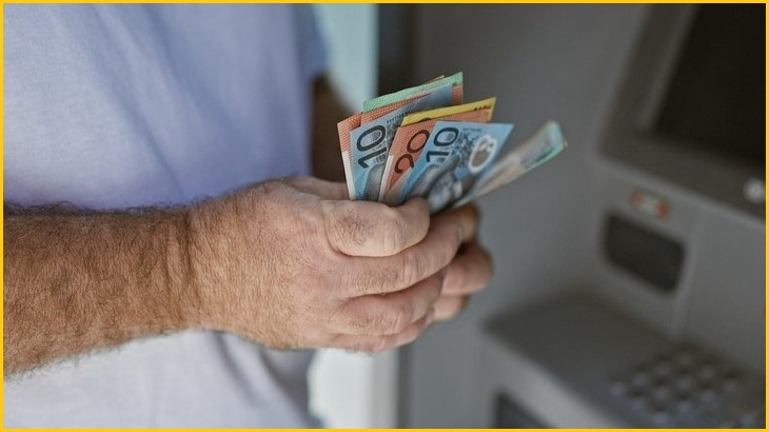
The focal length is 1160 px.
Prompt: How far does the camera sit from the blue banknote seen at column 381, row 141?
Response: 81.1 cm

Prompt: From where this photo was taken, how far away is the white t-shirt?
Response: 95.5 cm

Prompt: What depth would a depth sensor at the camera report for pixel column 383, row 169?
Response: 82.8 cm

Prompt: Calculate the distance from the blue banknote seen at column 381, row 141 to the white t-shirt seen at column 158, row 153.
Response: 23.4 cm

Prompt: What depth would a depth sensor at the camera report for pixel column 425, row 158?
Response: 84.2 cm

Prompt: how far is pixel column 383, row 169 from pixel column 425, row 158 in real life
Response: 3.4 cm

